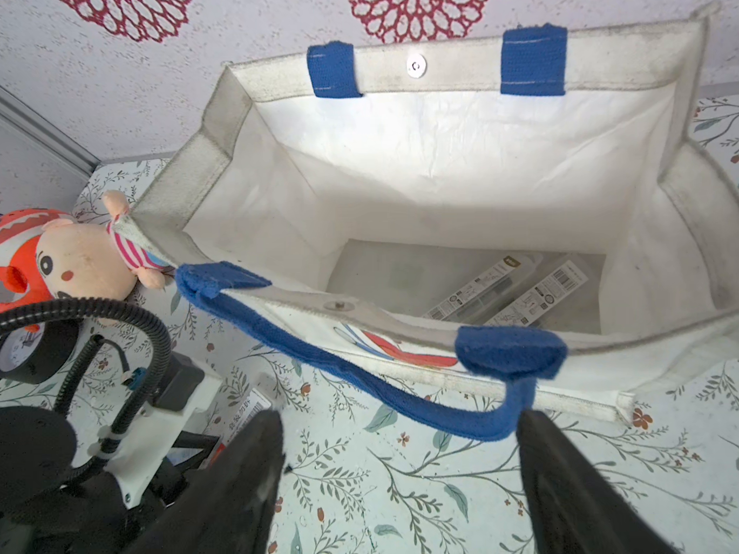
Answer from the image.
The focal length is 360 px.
Question: What translation of the gripper, in its own frame, lands the fingertips on the canvas bag near column 447, row 72? Roughly is fine. Spell it out.
Answer: Right: twenty-nine millimetres, up: sixty-five millimetres and forward: two hundred one millimetres

